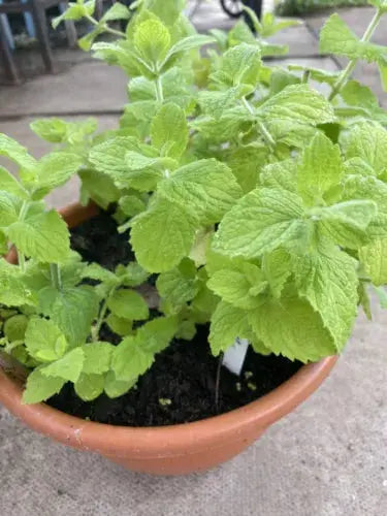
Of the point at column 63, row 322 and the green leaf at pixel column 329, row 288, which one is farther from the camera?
the point at column 63, row 322
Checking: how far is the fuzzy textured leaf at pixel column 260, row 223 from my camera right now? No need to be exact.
45 centimetres
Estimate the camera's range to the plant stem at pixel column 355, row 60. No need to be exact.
59 centimetres
